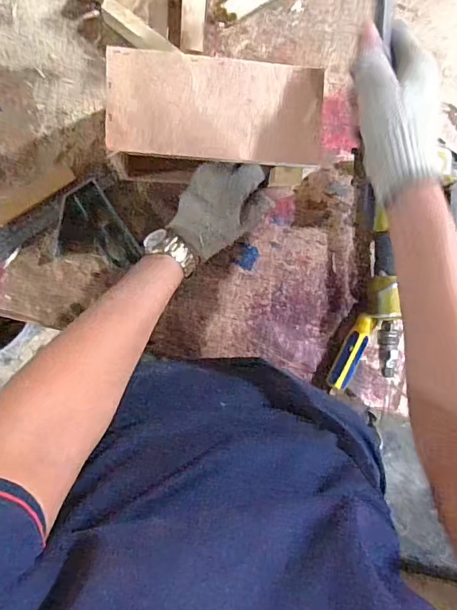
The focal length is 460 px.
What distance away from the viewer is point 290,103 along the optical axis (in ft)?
1.39

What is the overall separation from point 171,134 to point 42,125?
18.2 centimetres

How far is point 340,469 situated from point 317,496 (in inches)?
1.83

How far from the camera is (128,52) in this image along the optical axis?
41.1cm

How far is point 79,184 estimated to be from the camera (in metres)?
0.51

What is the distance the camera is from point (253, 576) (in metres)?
0.24

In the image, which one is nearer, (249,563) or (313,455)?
(249,563)

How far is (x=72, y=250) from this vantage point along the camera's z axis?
0.52 m

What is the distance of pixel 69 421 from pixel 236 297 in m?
0.25

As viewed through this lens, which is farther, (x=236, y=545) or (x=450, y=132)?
(x=450, y=132)

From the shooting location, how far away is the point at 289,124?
0.43 metres

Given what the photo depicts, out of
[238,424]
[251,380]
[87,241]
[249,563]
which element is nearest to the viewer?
[249,563]

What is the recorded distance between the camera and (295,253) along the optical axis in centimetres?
55.1

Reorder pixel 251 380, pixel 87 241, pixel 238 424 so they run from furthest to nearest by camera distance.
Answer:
pixel 87 241 → pixel 251 380 → pixel 238 424

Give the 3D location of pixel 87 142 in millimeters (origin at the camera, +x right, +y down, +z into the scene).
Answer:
(-154, -176, 519)

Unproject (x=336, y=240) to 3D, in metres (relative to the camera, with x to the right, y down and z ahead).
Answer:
(0.130, -0.076, 0.553)

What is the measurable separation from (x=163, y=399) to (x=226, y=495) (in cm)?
14.5

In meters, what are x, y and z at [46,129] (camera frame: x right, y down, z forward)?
(-0.196, -0.188, 0.516)

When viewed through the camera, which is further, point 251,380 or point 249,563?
point 251,380

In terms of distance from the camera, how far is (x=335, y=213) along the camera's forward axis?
1.810 feet

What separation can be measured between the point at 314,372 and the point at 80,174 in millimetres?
349

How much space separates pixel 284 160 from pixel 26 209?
28.4cm

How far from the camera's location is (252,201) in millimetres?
482
